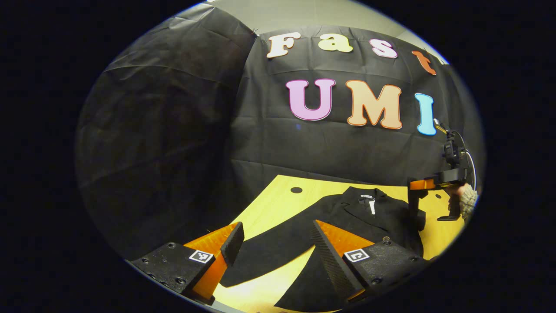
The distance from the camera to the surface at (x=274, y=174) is 92.0 cm.
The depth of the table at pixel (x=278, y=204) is 45.3 cm.
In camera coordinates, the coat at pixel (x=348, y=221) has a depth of 34.6 cm.
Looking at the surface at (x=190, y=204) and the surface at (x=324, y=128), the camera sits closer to the surface at (x=190, y=204).
